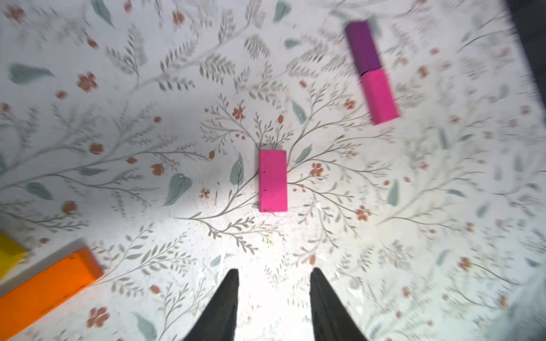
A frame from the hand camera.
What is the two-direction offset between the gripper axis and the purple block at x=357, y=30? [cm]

To line the gripper up with the purple block at x=357, y=30 in its own frame, it should move 10.1 centimetres right and 12.4 centimetres up.

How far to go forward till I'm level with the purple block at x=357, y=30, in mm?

Only counting the approach direction, the purple block at x=357, y=30 is forward of the fingertip plane by 213 millimetres.

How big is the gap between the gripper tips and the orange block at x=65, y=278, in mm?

From the fingertips, the distance to the orange block at x=65, y=278 comes to 178 millimetres.

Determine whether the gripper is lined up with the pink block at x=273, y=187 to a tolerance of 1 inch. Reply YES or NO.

YES

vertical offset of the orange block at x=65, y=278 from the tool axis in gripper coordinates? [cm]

The gripper's vertical error to the orange block at x=65, y=278, expressed in its own frame, is 5.4 centimetres down.

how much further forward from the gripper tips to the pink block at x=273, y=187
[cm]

The forward offset of the pink block at x=273, y=187 from the gripper's fingertips along the gripper's axis is 10.3 centimetres.

